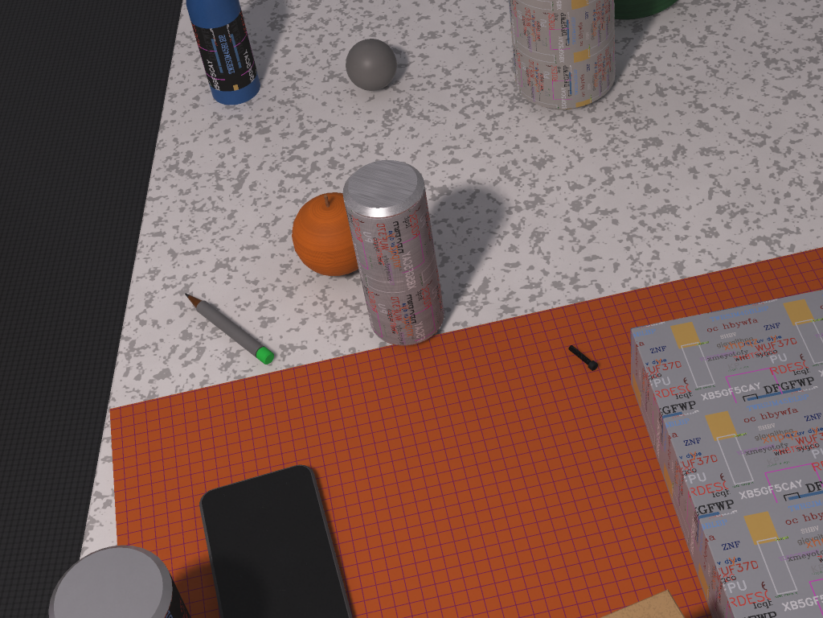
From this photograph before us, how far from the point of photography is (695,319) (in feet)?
2.909

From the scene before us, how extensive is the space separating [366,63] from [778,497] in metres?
0.527

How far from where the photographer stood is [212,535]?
0.881 metres

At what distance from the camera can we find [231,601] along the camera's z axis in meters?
0.847

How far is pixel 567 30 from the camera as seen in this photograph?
106.2 centimetres

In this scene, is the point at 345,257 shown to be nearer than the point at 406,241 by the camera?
No

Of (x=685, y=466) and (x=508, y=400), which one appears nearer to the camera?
(x=685, y=466)

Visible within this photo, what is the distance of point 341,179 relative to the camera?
1104 mm

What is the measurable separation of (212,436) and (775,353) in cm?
37.5

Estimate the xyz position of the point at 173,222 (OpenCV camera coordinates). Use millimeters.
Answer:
(-187, -68, 1095)

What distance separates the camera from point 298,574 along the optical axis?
85.5cm

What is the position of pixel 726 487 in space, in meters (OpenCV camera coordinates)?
(0.181, 0.102, 0.801)

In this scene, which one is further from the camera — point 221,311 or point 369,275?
point 221,311

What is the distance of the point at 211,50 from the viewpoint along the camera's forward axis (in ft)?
3.744

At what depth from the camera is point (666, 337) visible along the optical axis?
2.886ft

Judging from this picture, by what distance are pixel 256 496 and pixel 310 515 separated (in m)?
0.040

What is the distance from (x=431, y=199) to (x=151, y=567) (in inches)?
17.10
